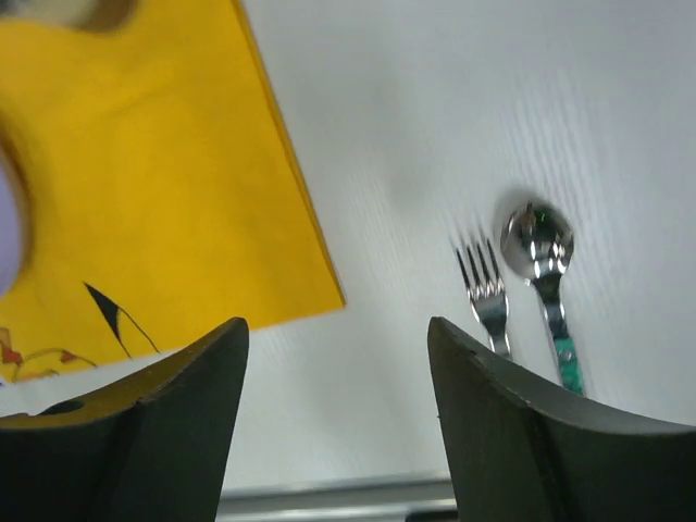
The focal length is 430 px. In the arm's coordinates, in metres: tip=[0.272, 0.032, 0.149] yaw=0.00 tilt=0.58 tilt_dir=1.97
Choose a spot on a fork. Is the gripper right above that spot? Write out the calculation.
Fork: pixel (486, 294)
Spot straight below the gripper: (395, 223)
Gap right in the image ≈ 0.064 m
Gap up in the image ≈ -0.045 m
Image right, in the arm's axes = (cos(yaw), sin(yaw)) = (cos(0.00), sin(0.00)) = (1.000, 0.000)
Image up, in the arm's axes = (-sin(yaw), cos(yaw)) = (0.000, 1.000)
Move = gap right · image right + gap up · image up = 0.064 · (1.000, 0.000) + (-0.045) · (0.000, 1.000) = (0.064, -0.045) m
Goal = tip + move = (0.272, 0.032) + (0.064, -0.045) = (0.336, -0.013) m
Distance to move = √(0.064² + (-0.045)²) = 0.078 m
Lined up (within 0.02 m)? 0.078 ≥ 0.02, so no
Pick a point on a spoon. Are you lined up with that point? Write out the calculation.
Spoon: pixel (537, 244)
Spot straight below the gripper: (395, 223)
Gap right in the image ≈ 0.091 m
Gap up in the image ≈ -0.007 m
Image right, in the arm's axes = (cos(yaw), sin(yaw)) = (cos(0.00), sin(0.00)) = (1.000, 0.000)
Image up, in the arm's axes = (-sin(yaw), cos(yaw)) = (0.000, 1.000)
Move = gap right · image right + gap up · image up = 0.091 · (1.000, 0.000) + (-0.007) · (0.000, 1.000) = (0.091, -0.007) m
Goal = tip + move = (0.272, 0.032) + (0.091, -0.007) = (0.363, 0.025) m
Distance to move = √(0.091² + (-0.007)²) = 0.091 m
Lined up (within 0.02 m)? 0.091 ≥ 0.02, so no
